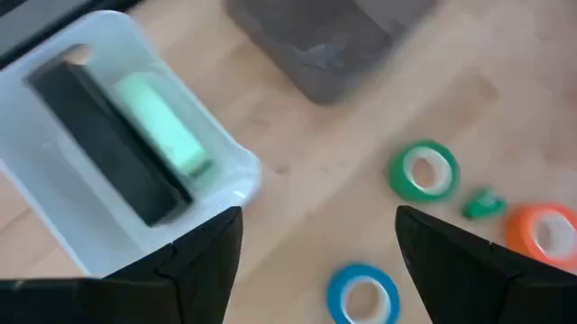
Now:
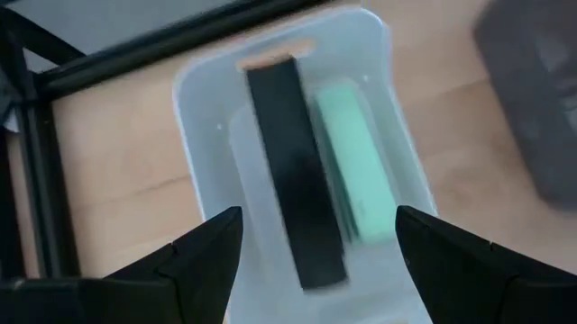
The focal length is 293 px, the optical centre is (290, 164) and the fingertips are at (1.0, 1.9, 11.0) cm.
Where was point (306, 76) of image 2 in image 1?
[102, 77]
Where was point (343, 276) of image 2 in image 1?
[178, 202]
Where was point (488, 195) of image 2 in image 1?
[281, 114]
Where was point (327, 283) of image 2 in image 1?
[164, 213]
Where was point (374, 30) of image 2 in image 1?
[126, 23]
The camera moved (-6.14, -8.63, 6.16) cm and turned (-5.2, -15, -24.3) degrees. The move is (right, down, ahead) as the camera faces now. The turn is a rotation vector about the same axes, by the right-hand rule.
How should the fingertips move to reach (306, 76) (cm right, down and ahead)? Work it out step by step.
In image 1: (102, 77)
Lens distortion: small
Without the rotation = (102, 77) rotated by (5.2, 15, 24.3) degrees = (242, 8)
Parallax in y = 8 − 76 = -68 px
Pixels from centre = 8 − 164 = -156 px
Depth = (focal length × move down − pixels from centre × move ahead) / parallax = (293 × (-8.63) − (-156) × 6.16) / (-68) = (-2528.59 − (-960.96)) / (-68) = -1567.63 / (-68) = 23.1 cm
Right of the camera = (x − centre x) × depth / focal length = (306 − 290) × 23.1 / 293 = 1.3 cm
Down from the camera = (y − centre y) × depth / focal length = (76 − 164) × 23.1 / 293 = -6.9 cm
Offset = (right, down, depth) − fingertips = (1.3, -6.9, 23.1) − (1.0, 1.9, 11.0) = (0.3, -8.8, 12.1) cm
Between the fingers? no
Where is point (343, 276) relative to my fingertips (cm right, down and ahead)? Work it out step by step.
In image 1: (178, 202)
Lens distortion: small
Without the rotation = (178, 202) rotated by (5.2, 15, 24.3) degrees = (258, 144)
Parallax in y = 144 − 276 = -132 px
Pixels from centre = 144 − 164 = -20 px
Depth = (focal length × move down − pixels from centre × move ahead) / parallax = (293 × (-8.63) − (-20) × 6.16) / (-132) = (-2528.59 − (-123.2)) / (-132) = -2405.39 / (-132) = 18.2 cm
Right of the camera = (x − centre x) × depth / focal length = (343 − 290) × 18.2 / 293 = 3.3 cm
Down from the camera = (y − centre y) × depth / focal length = (276 − 164) × 18.2 / 293 = 7.0 cm
Offset = (right, down, depth) − fingertips = (3.3, 7.0, 18.2) − (1.0, 1.9, 11.0) = (2.3, 5.1, 7.2) cm
Between the fingers? no
